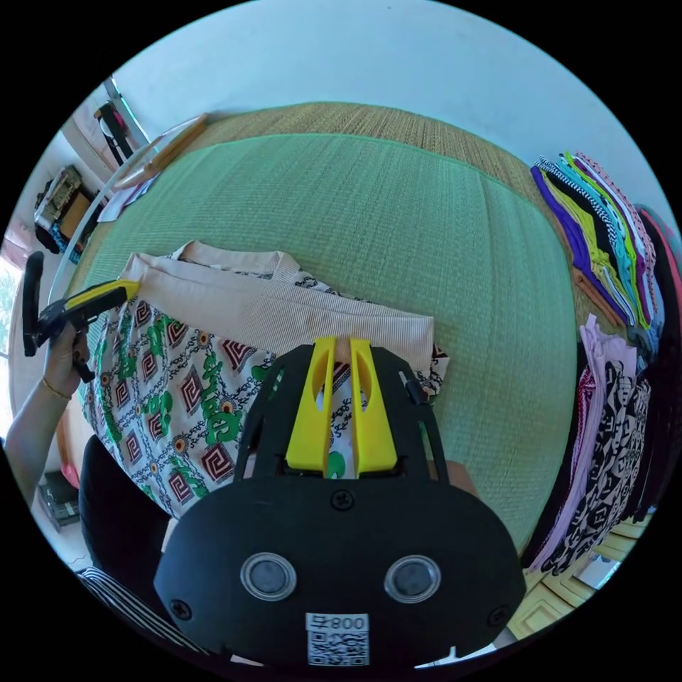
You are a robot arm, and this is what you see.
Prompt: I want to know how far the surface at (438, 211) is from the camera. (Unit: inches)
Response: Looks like 9.6 in.

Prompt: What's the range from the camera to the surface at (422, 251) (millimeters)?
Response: Around 226 mm.

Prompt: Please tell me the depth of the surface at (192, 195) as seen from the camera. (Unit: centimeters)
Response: Looks like 30.0 cm.

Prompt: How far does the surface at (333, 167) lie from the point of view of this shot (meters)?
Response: Maybe 0.277 m.

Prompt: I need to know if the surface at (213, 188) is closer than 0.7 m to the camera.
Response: Yes.

